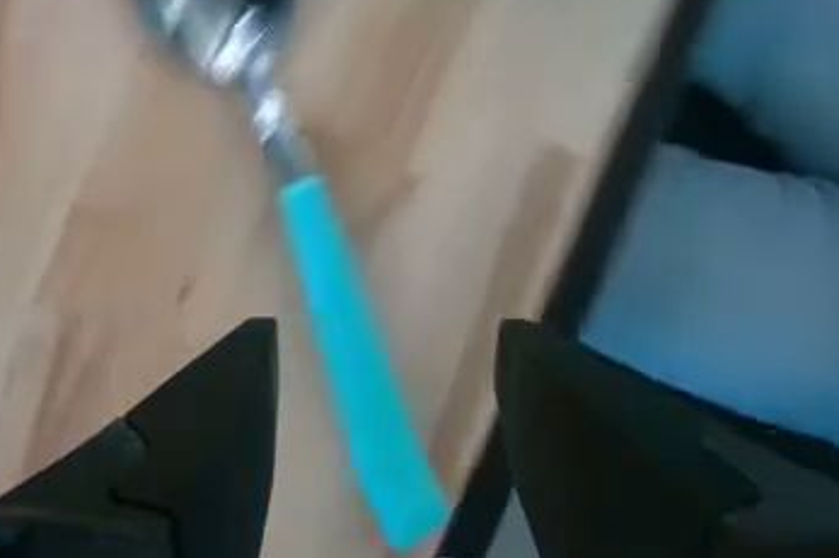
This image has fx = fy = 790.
Need to align with the teal handle at <404, 498>: what's my horizontal and vertical correction?
A. 0.014 m to the right, then 0.095 m up
B. 0.014 m to the right, then 0.095 m down
=> B
How far must you still advance to be level with the teal handle at <404, 498>?
A. 0.179 m
B. 0.388 m
C. 0.083 m
=> C
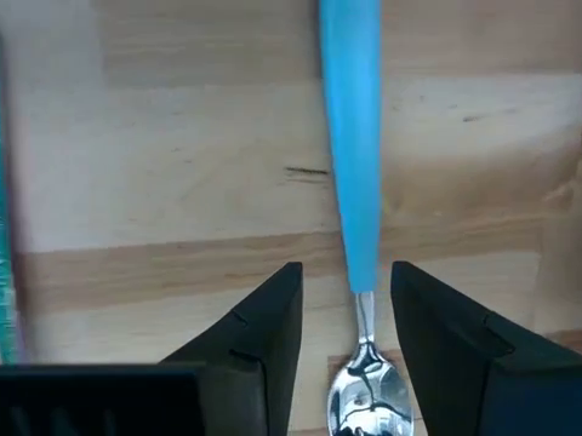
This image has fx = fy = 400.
Need to align with the spoon at <367, 403>: what's my horizontal and vertical correction?
A. 0.005 m to the right, then 0.049 m up
B. 0.005 m to the right, then 0.049 m down
=> B
How far must you still advance to be level with the spoon at <367, 403>?
=> 0.006 m
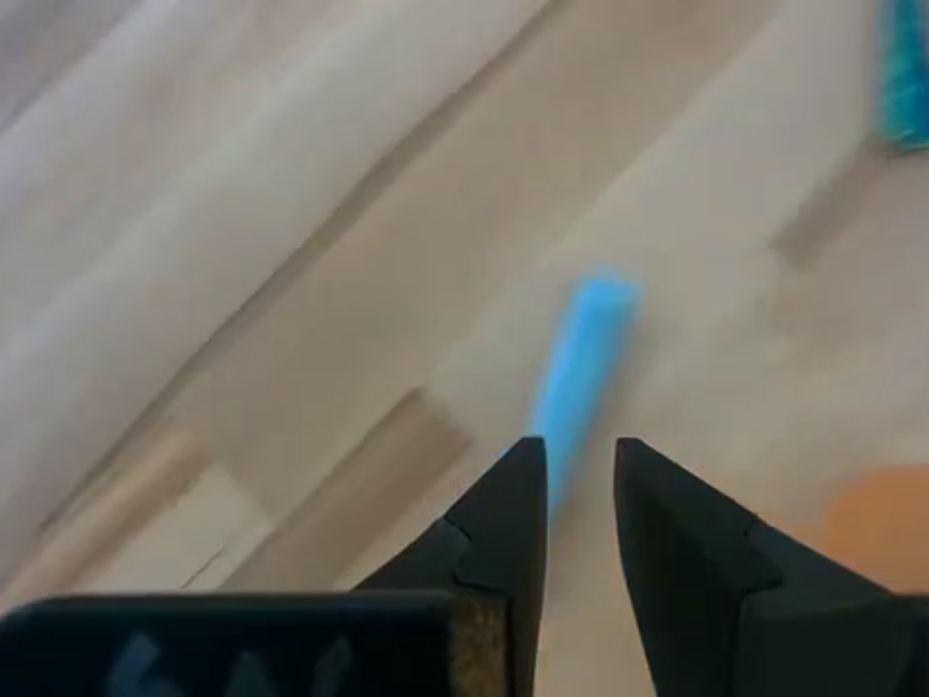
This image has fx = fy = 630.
Need to align with the pale blue handle at <589, 341>: what's my horizontal and vertical correction?
=> 0.007 m to the right, then 0.002 m up
How far must you still advance to be level with the pale blue handle at <589, 341>?
A. 0.035 m
B. 0.061 m
C. 0.106 m
D. 0.185 m
=> B
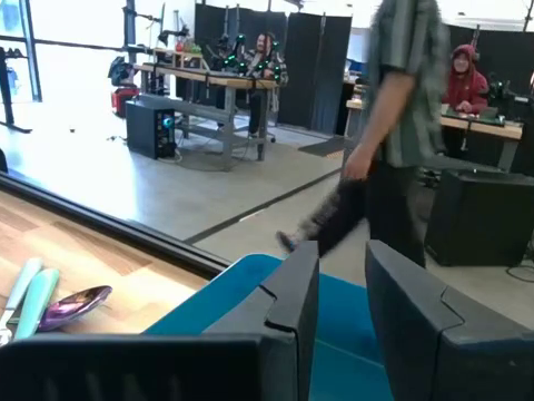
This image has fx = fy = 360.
Need to align with the pale-blue handle at <33, 265>: what's my horizontal and vertical correction?
A. 0.300 m to the left, then 0.137 m up
B. 0.300 m to the right, then 0.137 m up
C. 0.300 m to the left, then 0.137 m down
D. 0.300 m to the right, then 0.137 m down
=> C
How far must you still advance to be level with the pale-blue handle at <33, 265>?
A. 0.030 m
B. 0.058 m
C. 0.224 m
D. 0.114 m
=> C
